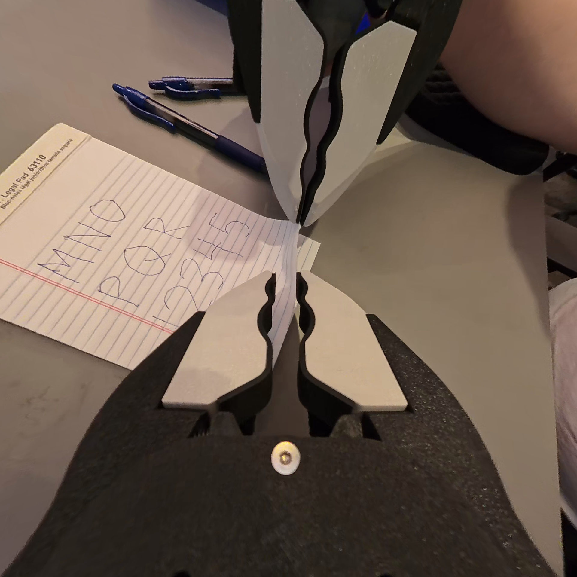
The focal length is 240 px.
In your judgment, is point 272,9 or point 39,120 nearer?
point 272,9

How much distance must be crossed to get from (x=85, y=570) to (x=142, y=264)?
0.148 metres

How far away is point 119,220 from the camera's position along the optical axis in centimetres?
16.2

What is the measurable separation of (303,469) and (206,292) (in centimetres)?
13.0

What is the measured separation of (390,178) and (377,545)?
0.819ft

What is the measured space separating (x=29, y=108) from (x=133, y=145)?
7.3 centimetres

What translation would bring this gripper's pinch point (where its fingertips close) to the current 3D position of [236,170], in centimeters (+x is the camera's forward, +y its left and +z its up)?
(4.9, 4.1, 8.7)

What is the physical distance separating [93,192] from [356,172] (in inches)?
6.76

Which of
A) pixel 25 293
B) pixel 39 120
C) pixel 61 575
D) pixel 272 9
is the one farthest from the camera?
pixel 39 120

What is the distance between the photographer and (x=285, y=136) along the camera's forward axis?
0.388 feet

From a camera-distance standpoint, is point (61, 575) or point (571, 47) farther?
point (571, 47)

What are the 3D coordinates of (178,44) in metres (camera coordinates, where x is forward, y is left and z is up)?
(0.220, 0.100, 0.221)

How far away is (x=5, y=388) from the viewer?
126 mm

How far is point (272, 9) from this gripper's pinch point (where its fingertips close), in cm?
11.3

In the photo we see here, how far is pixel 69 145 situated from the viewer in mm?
170

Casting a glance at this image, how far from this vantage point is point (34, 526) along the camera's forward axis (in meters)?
0.113

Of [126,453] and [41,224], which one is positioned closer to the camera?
[126,453]

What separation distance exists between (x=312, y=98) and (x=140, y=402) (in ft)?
0.454

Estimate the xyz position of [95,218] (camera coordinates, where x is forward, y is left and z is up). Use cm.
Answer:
(15.9, 12.7, 4.6)

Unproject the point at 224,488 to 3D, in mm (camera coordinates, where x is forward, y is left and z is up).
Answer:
(45, 12, -37)

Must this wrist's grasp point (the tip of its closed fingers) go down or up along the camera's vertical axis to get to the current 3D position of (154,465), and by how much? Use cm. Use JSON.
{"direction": "down", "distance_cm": 4.3}

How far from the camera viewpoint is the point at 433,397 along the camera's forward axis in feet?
0.217

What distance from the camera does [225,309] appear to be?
0.097 m

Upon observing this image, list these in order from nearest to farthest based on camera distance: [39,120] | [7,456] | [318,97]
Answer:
[7,456], [39,120], [318,97]

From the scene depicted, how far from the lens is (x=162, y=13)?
8.96 inches

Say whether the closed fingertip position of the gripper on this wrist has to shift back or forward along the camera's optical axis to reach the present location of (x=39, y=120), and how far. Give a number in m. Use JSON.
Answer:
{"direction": "forward", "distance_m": 0.027}

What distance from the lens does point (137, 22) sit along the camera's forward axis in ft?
0.715
